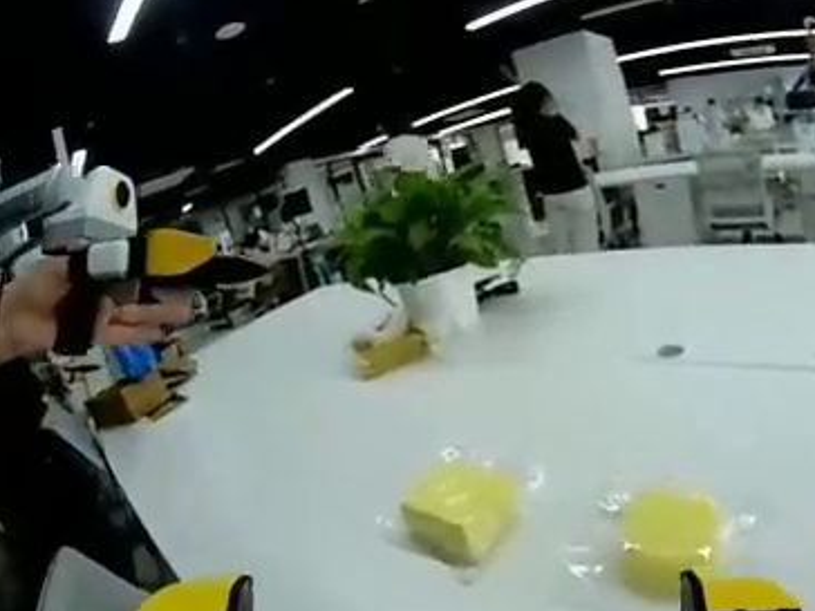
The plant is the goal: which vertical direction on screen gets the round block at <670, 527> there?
Up.
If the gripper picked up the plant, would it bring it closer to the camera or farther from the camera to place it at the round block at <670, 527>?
Closer.
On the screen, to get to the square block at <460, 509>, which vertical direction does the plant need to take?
Down.
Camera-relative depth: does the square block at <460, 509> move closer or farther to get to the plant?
Farther.
